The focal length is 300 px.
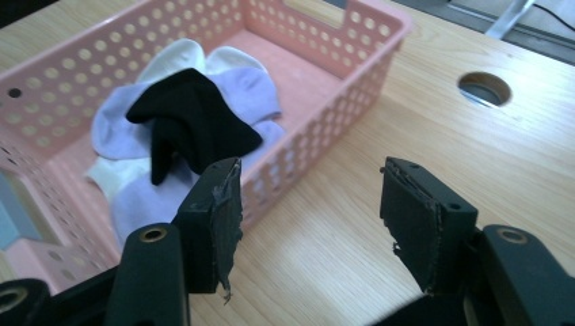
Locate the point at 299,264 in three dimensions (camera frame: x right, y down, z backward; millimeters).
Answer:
(9, 74, -216)

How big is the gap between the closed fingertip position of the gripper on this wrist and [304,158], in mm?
115

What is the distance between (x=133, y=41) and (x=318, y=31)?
0.178 meters

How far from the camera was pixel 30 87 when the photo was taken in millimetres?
236

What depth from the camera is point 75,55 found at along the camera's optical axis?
0.247 metres

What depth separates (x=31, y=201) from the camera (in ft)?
0.635

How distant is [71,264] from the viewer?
16.7 cm

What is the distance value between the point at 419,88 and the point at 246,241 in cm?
22.6

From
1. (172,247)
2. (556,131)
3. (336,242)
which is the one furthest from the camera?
(556,131)

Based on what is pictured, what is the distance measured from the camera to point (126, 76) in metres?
0.288

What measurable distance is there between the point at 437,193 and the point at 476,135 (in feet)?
0.770

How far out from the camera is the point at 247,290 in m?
0.209

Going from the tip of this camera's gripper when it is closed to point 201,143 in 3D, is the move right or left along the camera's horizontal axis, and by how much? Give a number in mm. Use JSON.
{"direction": "left", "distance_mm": 75}

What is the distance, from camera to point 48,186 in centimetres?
23.4

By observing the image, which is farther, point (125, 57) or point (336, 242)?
point (125, 57)

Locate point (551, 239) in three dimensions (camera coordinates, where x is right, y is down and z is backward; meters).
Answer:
(0.193, 0.056, -0.214)

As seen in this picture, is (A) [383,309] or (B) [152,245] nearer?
(B) [152,245]

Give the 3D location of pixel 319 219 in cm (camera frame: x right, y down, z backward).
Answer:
(2.6, 4.5, -23.3)

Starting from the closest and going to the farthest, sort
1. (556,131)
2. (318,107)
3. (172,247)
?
(172,247) < (318,107) < (556,131)

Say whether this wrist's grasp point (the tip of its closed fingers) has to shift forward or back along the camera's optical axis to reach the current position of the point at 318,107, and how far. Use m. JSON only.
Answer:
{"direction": "forward", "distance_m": 0.073}

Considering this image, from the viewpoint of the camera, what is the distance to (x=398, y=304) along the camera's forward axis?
198mm

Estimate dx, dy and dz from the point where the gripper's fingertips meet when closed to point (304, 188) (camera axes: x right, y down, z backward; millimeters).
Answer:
(6, 15, -136)

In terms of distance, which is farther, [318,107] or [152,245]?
[318,107]

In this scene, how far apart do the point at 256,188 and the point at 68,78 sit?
7.89 inches

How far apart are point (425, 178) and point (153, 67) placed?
0.298 metres

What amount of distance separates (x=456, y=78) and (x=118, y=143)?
0.341 meters

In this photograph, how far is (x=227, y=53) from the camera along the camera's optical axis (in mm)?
308
